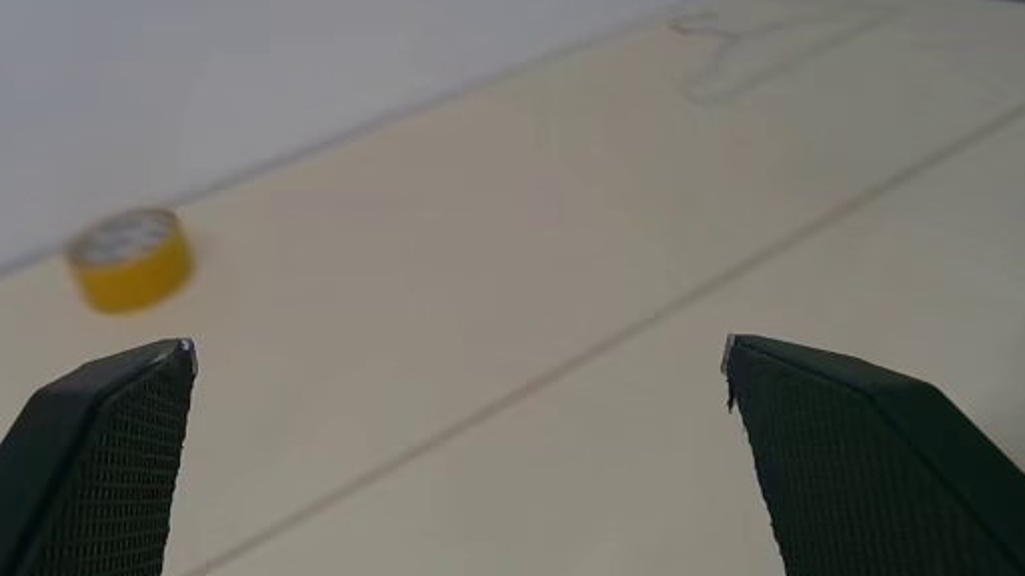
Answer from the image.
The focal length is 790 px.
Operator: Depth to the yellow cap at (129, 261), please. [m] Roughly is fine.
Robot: about 0.53 meters
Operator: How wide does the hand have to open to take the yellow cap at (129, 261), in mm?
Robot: about 77 millimeters
